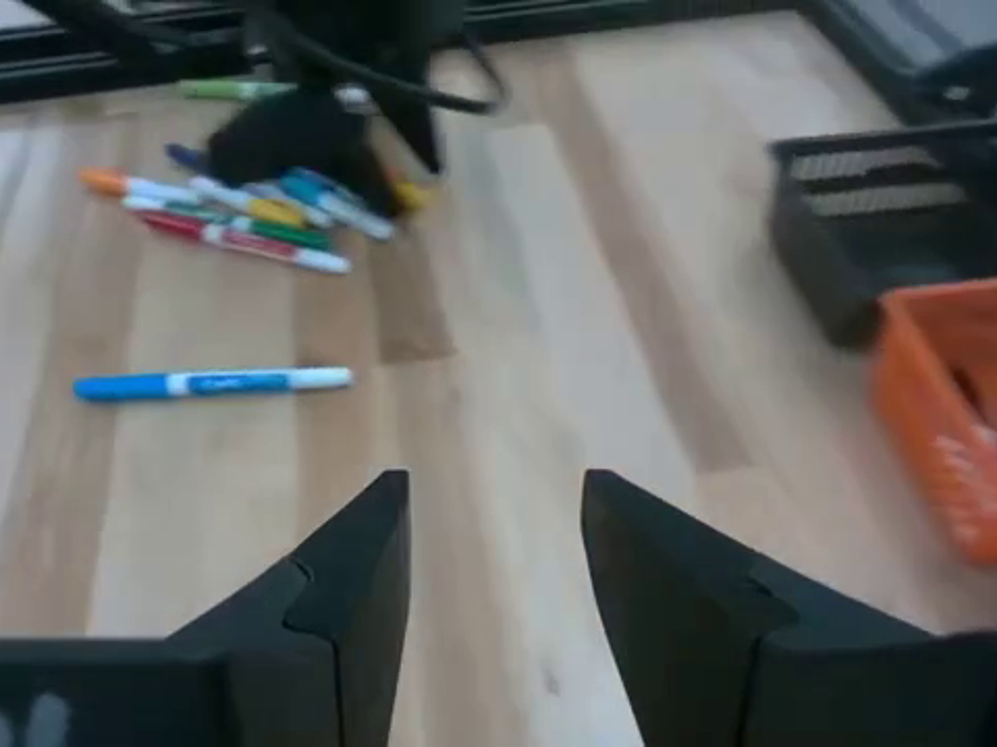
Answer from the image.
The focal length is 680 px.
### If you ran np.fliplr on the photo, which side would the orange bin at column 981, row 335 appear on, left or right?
left

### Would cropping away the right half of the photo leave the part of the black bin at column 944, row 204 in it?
no

